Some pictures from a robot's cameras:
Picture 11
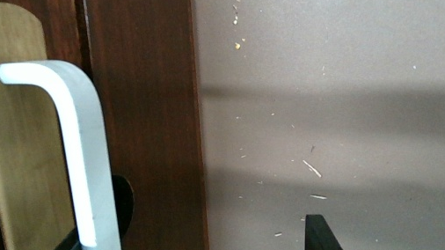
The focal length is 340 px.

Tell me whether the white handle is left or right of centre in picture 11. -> left
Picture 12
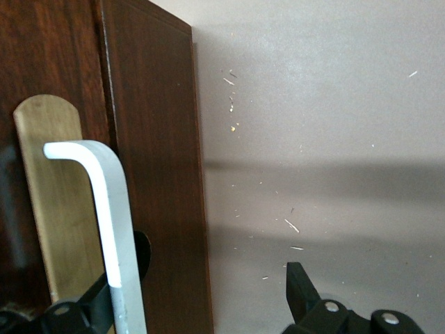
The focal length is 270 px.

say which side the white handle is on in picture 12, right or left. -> left
